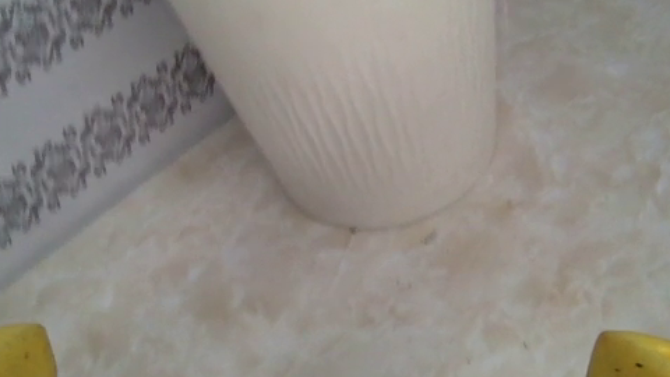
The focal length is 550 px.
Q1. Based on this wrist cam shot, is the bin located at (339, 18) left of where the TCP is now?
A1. No.

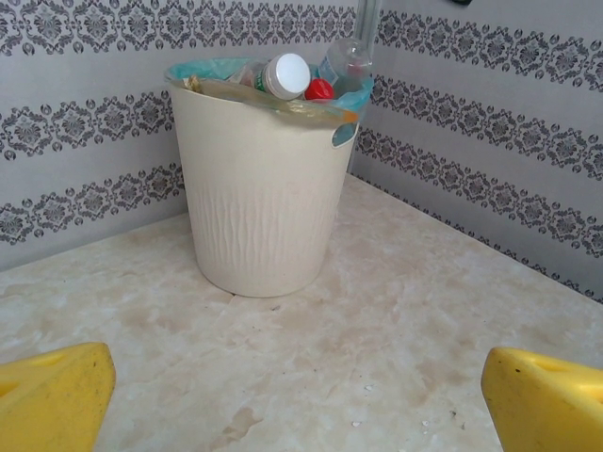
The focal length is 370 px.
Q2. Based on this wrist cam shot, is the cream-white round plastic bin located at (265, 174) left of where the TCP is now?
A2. Yes.

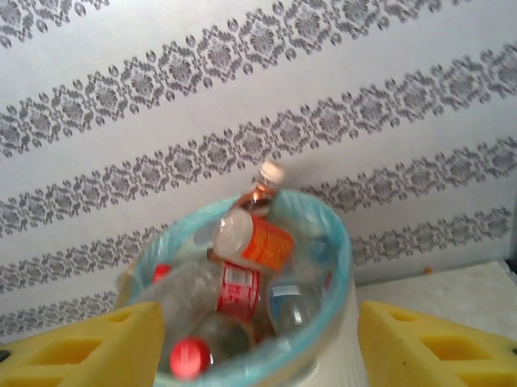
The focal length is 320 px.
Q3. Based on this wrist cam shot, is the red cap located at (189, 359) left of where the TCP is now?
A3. Yes.

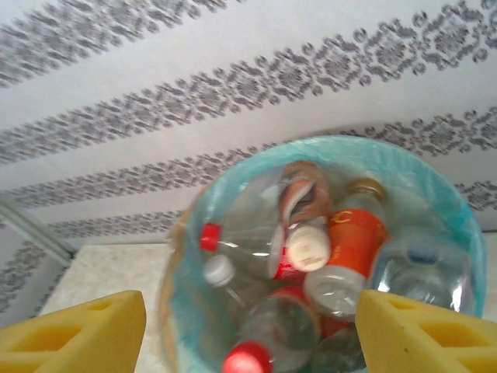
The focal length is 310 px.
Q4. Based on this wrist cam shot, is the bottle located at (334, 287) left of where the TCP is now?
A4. No.

